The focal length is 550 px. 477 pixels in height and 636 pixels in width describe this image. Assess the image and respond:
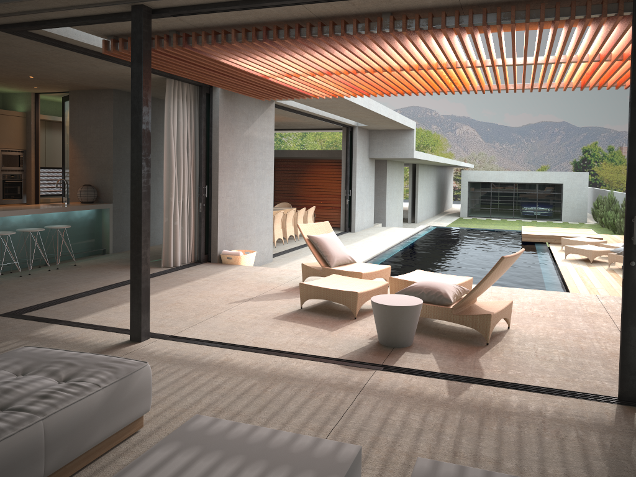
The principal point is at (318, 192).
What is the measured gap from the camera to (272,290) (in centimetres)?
711

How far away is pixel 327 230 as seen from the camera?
797cm

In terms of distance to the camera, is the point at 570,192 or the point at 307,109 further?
the point at 570,192

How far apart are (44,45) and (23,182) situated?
5023 mm

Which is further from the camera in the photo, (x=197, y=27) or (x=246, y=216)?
(x=246, y=216)

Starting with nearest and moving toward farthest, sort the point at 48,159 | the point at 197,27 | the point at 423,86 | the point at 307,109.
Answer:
the point at 197,27 → the point at 423,86 → the point at 48,159 → the point at 307,109

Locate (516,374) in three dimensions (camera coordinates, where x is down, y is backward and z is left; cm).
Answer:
(142, -428, -155)

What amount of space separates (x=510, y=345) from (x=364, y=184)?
42.4 ft

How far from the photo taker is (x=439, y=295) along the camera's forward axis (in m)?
5.32

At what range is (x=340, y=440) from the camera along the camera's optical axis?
314 cm

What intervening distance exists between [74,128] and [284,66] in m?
5.48

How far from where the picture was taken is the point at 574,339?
5.22 m

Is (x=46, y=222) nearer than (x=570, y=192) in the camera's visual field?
Yes

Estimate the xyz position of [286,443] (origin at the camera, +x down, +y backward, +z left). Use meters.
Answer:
(1.18, -2.59, 0.15)

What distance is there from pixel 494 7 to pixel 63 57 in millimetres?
5356

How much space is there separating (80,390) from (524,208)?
31.5 meters

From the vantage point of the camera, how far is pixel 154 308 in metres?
6.09

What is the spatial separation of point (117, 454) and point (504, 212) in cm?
3123

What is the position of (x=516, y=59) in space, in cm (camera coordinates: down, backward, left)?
(-151, -627, -227)

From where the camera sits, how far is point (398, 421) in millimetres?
3389

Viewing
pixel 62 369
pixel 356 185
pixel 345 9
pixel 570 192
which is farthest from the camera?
pixel 570 192

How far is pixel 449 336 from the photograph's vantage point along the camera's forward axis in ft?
17.2

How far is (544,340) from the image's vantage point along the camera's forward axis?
5168 mm
